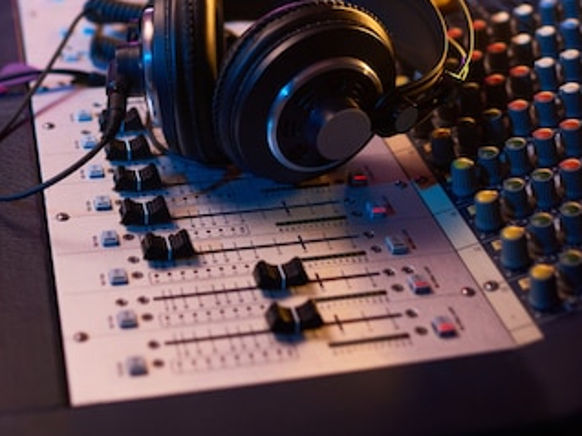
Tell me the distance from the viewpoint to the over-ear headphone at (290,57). approximately 0.877m
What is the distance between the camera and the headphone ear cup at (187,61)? approximately 0.897m
